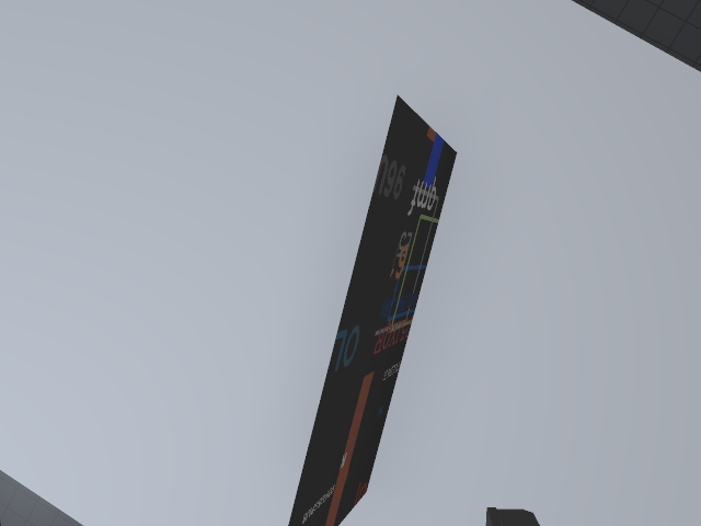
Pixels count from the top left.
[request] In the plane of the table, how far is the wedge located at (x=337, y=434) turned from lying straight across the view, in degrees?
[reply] 76 deg
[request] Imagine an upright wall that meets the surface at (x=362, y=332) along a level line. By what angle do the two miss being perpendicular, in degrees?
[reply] 76 deg
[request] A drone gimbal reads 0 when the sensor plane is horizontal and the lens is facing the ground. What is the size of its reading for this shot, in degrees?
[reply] 8 deg
